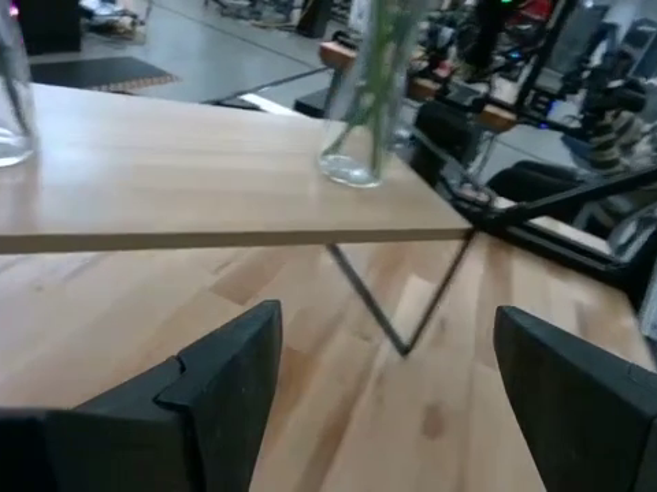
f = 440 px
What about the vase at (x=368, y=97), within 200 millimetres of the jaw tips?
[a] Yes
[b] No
[b] No
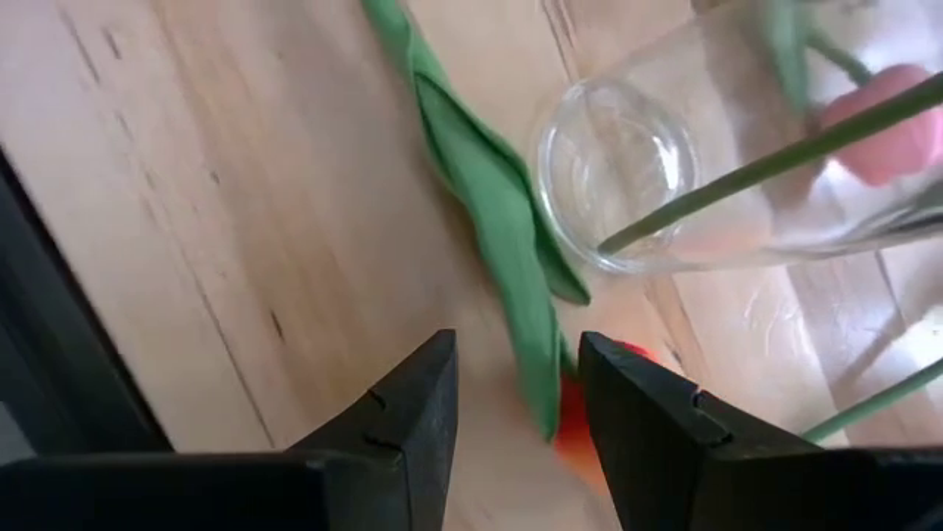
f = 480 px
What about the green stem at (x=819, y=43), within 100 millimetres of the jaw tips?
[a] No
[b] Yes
[a] No
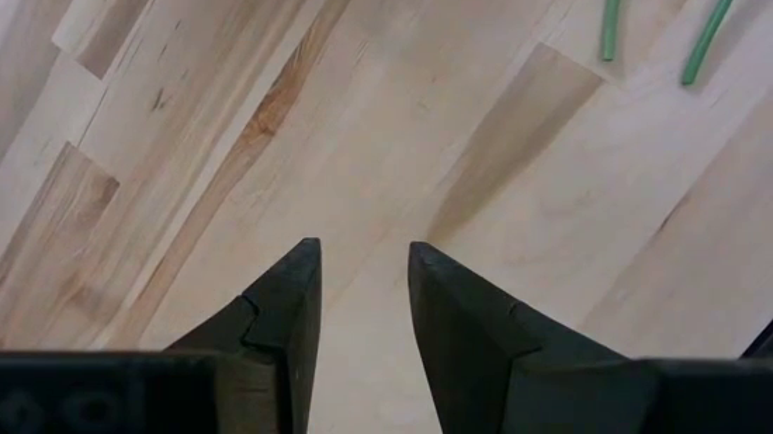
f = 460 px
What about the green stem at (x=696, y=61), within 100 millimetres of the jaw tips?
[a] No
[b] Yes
[a] No
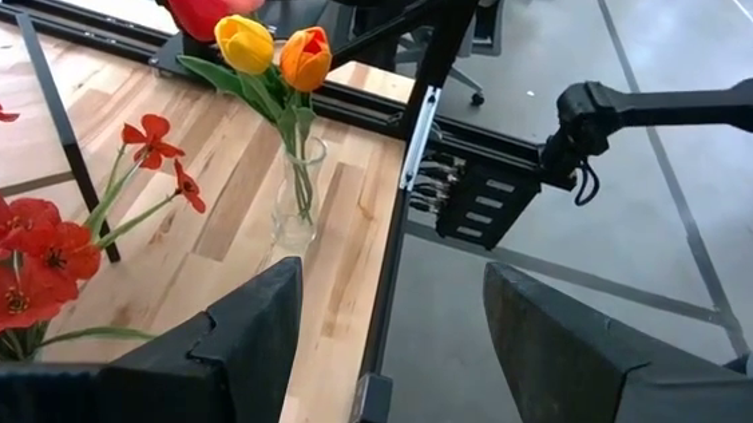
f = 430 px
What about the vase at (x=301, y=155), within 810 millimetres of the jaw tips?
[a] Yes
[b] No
[a] Yes
